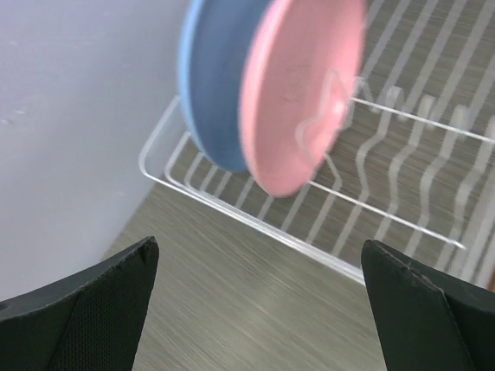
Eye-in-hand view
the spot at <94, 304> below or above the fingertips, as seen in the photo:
below
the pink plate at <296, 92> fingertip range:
7 inches
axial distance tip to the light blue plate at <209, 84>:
6 inches
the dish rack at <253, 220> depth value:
15 inches
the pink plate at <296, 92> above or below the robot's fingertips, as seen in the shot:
above
